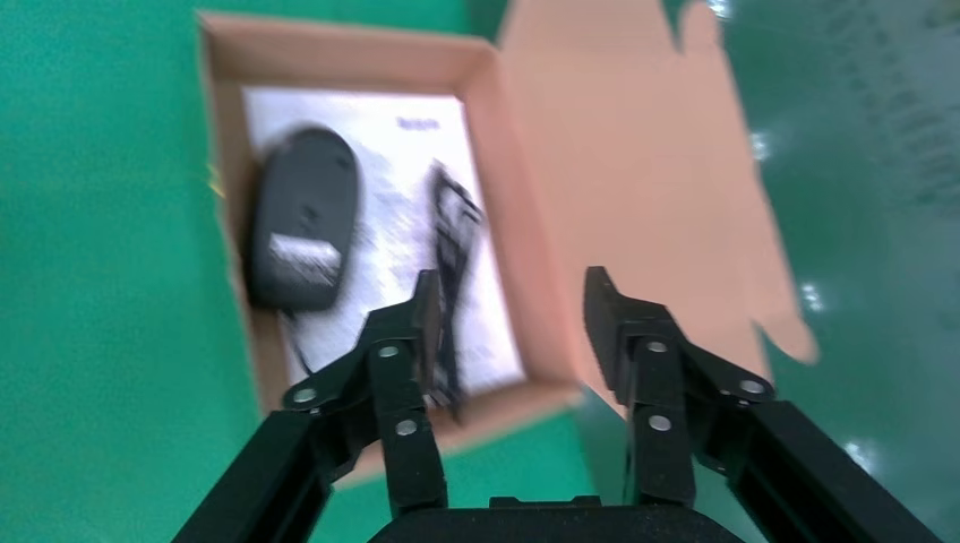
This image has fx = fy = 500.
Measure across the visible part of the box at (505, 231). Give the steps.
True span ~ 25.7 cm
Edges: (461, 37), (547, 414)
Span in the image = sqrt((547 - 461)**2 + (414 - 37)**2) = 387 px
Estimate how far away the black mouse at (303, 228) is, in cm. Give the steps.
True span ~ 11.0 cm
Edges: (289, 309), (321, 128)
Span in the image = sqrt((321 - 289)**2 + (309 - 128)**2) = 184 px
Depth = focal length * true span / span in the image = 500 * 11.0 / 184 = 29.9 cm
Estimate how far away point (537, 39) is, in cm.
36.3
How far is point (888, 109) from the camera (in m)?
0.529
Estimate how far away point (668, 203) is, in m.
0.391
